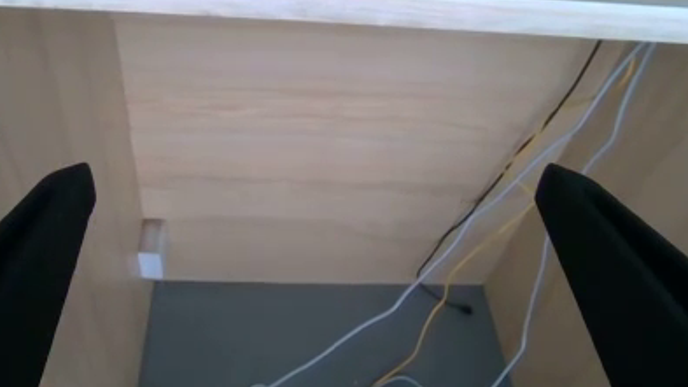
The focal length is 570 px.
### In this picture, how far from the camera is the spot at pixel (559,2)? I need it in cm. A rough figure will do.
I'd estimate 29 centimeters.

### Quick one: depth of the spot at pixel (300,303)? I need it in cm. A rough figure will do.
The spot at pixel (300,303) sits about 122 centimeters away.

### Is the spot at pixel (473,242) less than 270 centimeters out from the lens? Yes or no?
Yes.

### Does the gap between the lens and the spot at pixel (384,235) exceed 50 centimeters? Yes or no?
Yes.

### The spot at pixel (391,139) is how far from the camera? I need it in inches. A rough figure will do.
Approximately 39 inches.

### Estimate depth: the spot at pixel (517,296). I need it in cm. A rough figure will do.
It's roughly 119 centimeters from the lens.

